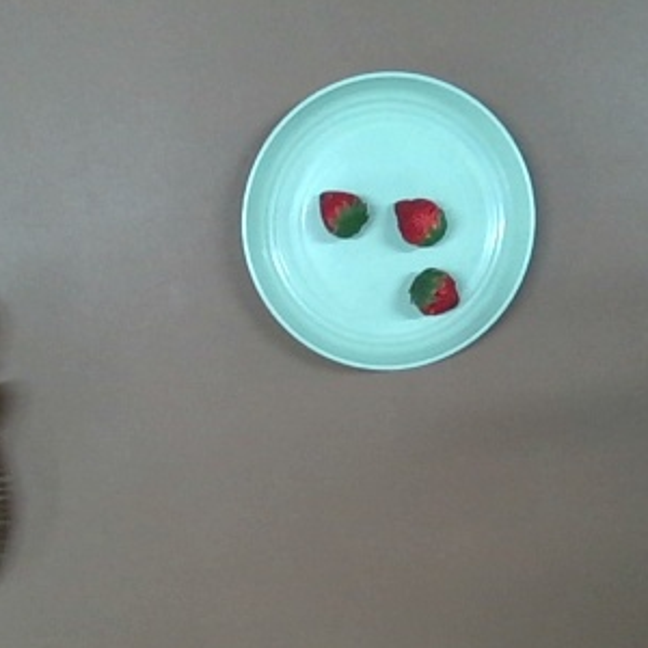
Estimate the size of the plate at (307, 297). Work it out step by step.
True span ≈ 20.0 cm
Edges: (388, 72), (388, 370)
Span in the image = 370 − 72 = 298 px
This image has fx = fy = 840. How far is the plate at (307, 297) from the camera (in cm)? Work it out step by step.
Distance from the camera = focal length × true span / span in the image = 840 × 20.0 / 298 = 56.4 cm
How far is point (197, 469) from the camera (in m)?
0.632
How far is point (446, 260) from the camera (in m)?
0.592
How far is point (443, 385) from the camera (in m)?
0.615
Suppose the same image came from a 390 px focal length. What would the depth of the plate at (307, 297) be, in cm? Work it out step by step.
Distance from the camera = focal length × true span / span in the image = 390 × 20.0 / 298 = 26.2 cm
